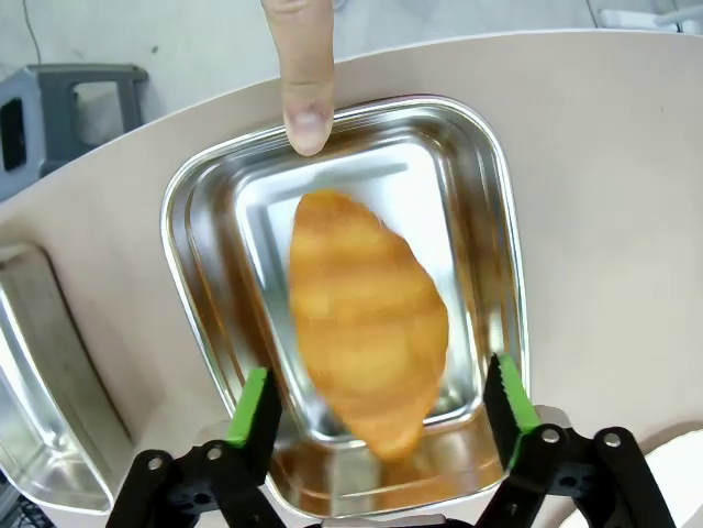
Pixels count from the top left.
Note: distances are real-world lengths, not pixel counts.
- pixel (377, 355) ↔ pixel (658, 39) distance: 24.0 cm.
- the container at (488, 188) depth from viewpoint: 14.2 cm.
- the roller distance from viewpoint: Not in this picture.
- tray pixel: (483, 165)
